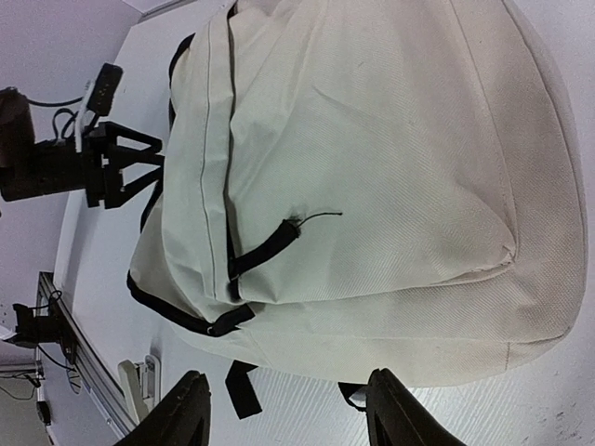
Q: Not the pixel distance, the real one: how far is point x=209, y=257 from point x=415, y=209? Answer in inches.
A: I get 5.1 in.
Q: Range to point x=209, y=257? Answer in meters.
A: 0.200 m.
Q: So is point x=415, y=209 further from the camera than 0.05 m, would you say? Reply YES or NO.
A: YES
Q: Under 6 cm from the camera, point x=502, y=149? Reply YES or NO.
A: NO
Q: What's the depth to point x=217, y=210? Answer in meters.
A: Close to 0.196 m.
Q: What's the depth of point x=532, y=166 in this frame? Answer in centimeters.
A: It's 11.8 cm away.
